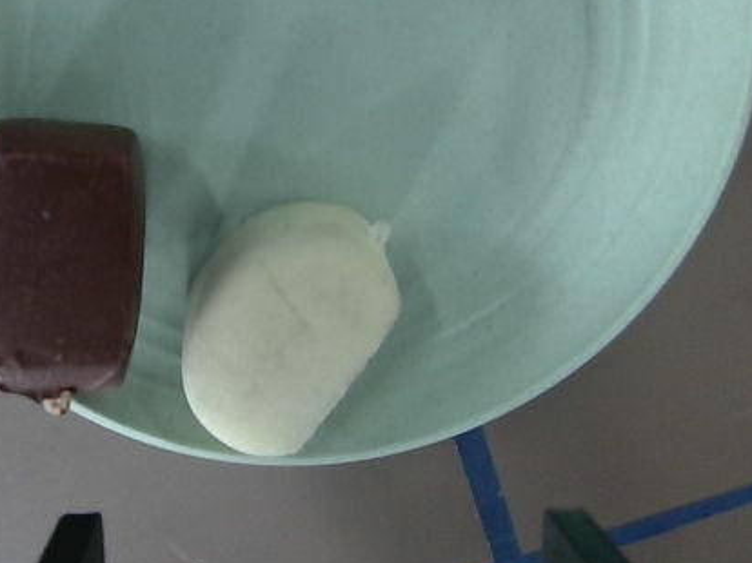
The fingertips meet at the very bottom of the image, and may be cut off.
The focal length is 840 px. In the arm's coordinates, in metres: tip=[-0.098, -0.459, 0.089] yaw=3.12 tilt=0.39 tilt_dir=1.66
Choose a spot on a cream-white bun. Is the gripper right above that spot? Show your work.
Cream-white bun: pixel (289, 327)
Where the gripper would land: (295, 382)
Gap right in the image ~ -0.002 m
Gap up in the image ~ 0.015 m
Image right, in the arm's axes = (cos(yaw), sin(yaw)) = (cos(3.12), sin(3.12)) = (-1.000, 0.022)
Image up, in the arm's axes = (-sin(yaw), cos(yaw)) = (-0.022, -1.000)
Move = gap right * image right + gap up * image up = -0.002 * (-1.000, 0.022) + 0.015 * (-0.022, -1.000) = (0.002, -0.015) m
New position = tip + move = (-0.098, -0.459) + (0.002, -0.015) = (-0.096, -0.474) m
Length of the move = sqrt(0.002**2 + (-0.015)**2) = 0.015 m
Lined up (within 0.02 m)? 0.015 < 0.02, so yes
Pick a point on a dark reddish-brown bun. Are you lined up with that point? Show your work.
Dark reddish-brown bun: pixel (59, 258)
Where the gripper would land: (295, 382)
Gap right in the image ~ -0.053 m
Gap up in the image ~ 0.038 m
Image right, in the arm's axes = (cos(yaw), sin(yaw)) = (cos(3.12), sin(3.12)) = (-1.000, 0.022)
Image up, in the arm's axes = (-sin(yaw), cos(yaw)) = (-0.022, -1.000)
Move = gap right * image right + gap up * image up = -0.053 * (-1.000, 0.022) + 0.038 * (-0.022, -1.000) = (0.052, -0.039) m
New position = tip + move = (-0.098, -0.459) + (0.052, -0.039) = (-0.046, -0.498) m
Length of the move = sqrt(0.052**2 + (-0.039)**2) = 0.065 m
Lined up (within 0.02 m)? 0.065 >= 0.02, so no
